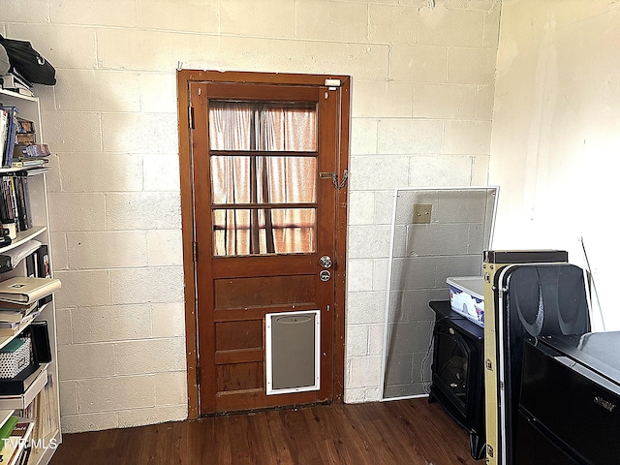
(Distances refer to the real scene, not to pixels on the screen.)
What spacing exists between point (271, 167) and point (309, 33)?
760mm

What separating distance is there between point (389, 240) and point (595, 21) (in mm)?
1517

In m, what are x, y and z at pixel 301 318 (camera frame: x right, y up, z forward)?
(-0.05, -0.52, 3.04)

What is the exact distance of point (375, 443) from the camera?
2773 millimetres

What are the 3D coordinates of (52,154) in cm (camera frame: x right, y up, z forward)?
(-133, 40, 259)

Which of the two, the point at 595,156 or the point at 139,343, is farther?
the point at 139,343

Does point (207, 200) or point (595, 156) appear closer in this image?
point (595, 156)

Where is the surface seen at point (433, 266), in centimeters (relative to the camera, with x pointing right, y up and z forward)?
(77, -22, 315)

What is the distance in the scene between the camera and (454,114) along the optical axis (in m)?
3.04

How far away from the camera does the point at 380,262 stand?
10.2ft

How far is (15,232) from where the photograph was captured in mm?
2201

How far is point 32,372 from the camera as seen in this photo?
2.32 metres

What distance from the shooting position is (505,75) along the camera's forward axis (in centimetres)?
295

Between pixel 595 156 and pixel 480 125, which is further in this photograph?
pixel 480 125

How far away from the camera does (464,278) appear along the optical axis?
300cm

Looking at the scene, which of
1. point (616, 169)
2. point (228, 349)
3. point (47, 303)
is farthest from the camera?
point (228, 349)

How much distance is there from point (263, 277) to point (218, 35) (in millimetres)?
1356

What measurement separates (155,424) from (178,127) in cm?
172

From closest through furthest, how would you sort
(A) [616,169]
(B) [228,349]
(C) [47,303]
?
(A) [616,169] < (C) [47,303] < (B) [228,349]

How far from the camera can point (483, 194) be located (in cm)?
309

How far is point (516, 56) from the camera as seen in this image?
2828 millimetres

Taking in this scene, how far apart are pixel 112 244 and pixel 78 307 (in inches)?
15.6

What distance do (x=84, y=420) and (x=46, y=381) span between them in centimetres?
49
